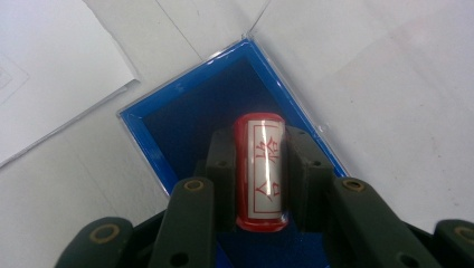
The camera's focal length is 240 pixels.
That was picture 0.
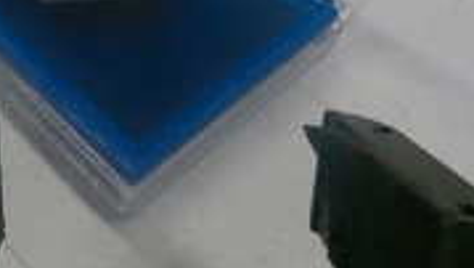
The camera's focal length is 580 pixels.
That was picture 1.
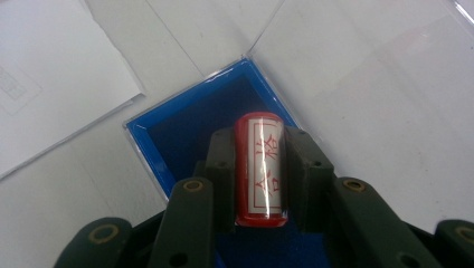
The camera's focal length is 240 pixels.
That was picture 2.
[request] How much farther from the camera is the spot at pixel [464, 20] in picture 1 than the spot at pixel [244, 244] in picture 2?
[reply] 80 mm
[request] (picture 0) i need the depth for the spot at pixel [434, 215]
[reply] 144 mm
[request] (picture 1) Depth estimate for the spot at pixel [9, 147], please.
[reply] 146 mm
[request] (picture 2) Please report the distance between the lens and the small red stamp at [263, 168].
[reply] 89 mm
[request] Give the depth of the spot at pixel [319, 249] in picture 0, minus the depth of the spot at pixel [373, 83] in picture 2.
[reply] -46 mm
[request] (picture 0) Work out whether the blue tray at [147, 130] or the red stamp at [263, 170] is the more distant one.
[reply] the blue tray
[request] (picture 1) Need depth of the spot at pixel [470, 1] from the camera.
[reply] 211 mm
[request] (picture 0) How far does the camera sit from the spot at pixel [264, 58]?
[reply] 134 mm
